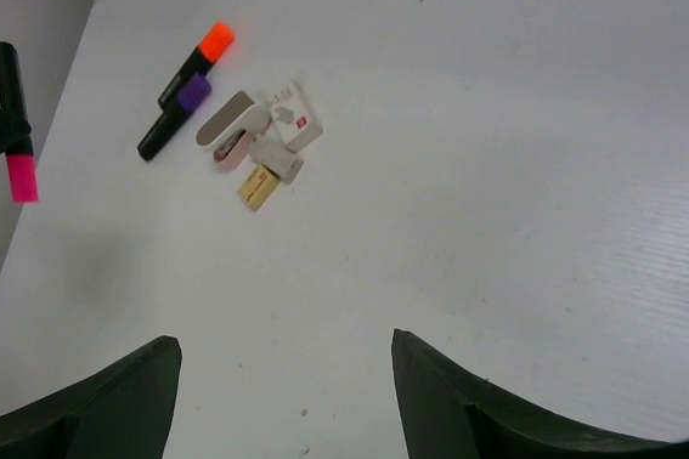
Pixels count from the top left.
how wide would u say the white eraser @ x=298, y=126 is
Tell me briefly.

Maybe 3.1 centimeters.

Give the depth of the small yellow eraser @ x=260, y=183 relative to the camera. Answer in a sentence.

I'd estimate 39.7 centimeters.

Out of the orange cap and the white eraser @ x=298, y=126, which is closer in? Answer in a sentence.

The nearer one is the white eraser.

